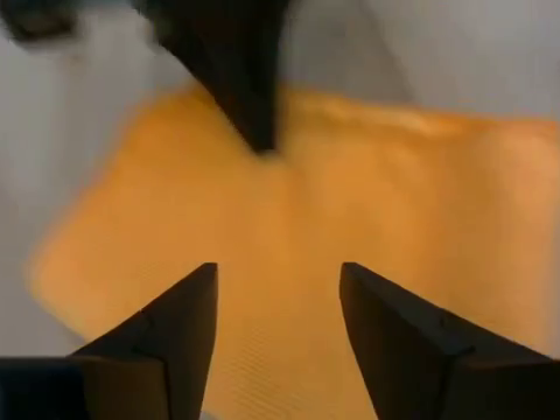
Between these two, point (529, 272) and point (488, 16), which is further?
point (488, 16)

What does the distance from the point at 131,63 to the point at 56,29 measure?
7.0 centimetres

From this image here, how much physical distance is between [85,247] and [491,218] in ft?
0.611

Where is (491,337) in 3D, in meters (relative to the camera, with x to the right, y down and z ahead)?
(0.037, 0.022, 0.068)

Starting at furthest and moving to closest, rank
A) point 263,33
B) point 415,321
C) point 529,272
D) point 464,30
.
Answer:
point 464,30 > point 263,33 > point 529,272 > point 415,321

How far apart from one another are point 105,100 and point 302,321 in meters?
0.175

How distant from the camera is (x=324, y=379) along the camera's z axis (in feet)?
0.471

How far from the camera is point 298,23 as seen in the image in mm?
225

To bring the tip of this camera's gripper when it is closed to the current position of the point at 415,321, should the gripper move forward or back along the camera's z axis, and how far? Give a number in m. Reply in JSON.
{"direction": "back", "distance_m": 0.037}

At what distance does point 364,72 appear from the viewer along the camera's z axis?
7.97 inches

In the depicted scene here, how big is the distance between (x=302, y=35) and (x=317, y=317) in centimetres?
15.9

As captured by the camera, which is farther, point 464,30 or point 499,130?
point 464,30

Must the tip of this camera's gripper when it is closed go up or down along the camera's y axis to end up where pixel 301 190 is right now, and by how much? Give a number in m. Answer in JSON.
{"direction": "up", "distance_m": 0.028}

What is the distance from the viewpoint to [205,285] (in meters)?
0.087

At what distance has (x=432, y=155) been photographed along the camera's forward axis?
0.582 ft

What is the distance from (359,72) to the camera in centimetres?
20.3

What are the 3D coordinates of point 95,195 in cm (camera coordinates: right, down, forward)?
(-9.9, -0.8, 19.5)

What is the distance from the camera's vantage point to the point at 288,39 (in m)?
0.220

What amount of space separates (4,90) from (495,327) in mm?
310

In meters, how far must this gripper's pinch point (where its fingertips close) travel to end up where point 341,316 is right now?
0.054

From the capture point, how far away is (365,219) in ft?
0.555

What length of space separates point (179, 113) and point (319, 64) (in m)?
0.082

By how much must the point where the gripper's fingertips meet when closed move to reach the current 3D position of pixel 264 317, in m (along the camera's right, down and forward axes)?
(-0.009, 0.026, 0.047)

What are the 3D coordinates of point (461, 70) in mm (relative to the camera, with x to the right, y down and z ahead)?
(89, -69, 194)

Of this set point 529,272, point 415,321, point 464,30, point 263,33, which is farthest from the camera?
point 464,30

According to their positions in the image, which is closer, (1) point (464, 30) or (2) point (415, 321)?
(2) point (415, 321)

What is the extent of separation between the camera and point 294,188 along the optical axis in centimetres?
18.0
